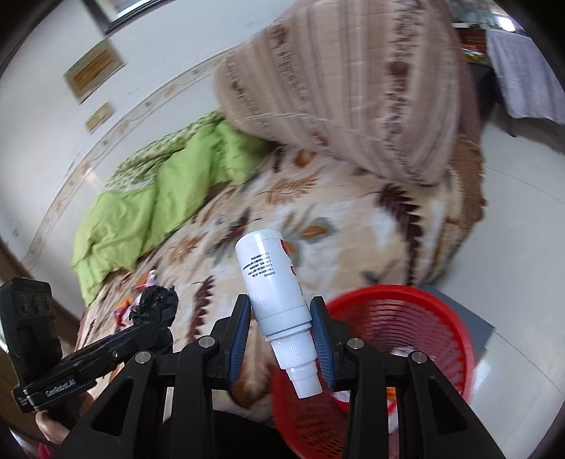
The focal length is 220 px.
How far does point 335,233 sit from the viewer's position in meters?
0.33

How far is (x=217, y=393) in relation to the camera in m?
0.24

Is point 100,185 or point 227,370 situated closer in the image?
point 227,370

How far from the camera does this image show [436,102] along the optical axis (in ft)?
0.55

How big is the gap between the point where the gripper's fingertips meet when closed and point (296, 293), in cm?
2.2

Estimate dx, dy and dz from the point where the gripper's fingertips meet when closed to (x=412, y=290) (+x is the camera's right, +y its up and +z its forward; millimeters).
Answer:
(143, -14, 69)

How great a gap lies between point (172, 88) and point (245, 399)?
4.159ft

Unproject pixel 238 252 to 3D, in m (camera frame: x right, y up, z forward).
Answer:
(-0.023, -0.006, 0.126)

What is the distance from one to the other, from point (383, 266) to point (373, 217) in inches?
3.28

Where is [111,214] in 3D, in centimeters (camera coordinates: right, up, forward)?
(-67.4, 11.5, 67.7)

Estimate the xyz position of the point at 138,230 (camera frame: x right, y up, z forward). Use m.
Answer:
(-0.532, 0.051, 0.701)

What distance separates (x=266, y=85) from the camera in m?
0.43

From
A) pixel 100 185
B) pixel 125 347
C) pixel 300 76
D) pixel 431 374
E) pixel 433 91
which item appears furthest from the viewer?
pixel 100 185

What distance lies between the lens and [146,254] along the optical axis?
745 mm

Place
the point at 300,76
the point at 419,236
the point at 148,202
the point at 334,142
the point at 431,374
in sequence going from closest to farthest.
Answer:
the point at 431,374
the point at 419,236
the point at 300,76
the point at 334,142
the point at 148,202

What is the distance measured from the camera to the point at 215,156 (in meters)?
0.76

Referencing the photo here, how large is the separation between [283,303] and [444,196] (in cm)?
34.2

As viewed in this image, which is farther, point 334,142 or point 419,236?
point 334,142

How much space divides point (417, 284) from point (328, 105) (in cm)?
34.7

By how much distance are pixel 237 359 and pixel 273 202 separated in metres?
0.46

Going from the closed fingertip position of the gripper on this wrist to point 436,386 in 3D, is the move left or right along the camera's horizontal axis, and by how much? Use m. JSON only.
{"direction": "right", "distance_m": 0.053}

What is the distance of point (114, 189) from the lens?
0.73m

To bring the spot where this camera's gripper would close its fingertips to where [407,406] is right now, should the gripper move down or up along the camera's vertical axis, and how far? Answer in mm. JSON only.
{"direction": "down", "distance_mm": 19}

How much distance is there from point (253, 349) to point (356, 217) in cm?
24.9

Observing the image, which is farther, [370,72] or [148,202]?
[148,202]

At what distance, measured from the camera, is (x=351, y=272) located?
10.87 inches

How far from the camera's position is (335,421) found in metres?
0.21
